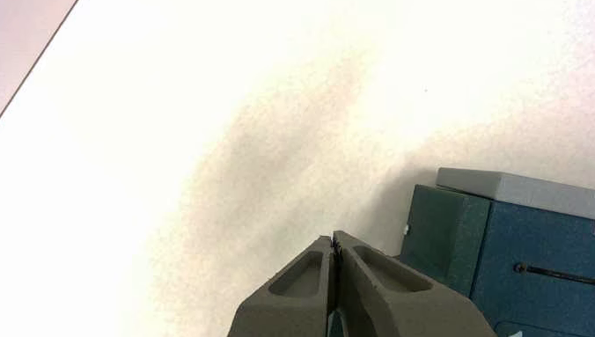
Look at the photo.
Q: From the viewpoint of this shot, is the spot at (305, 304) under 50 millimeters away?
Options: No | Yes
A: No
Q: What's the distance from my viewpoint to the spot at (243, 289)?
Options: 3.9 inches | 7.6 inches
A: 7.6 inches
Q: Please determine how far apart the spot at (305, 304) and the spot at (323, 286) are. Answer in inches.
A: 0.5 inches
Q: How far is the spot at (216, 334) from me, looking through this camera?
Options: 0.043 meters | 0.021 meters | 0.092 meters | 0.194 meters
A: 0.194 meters
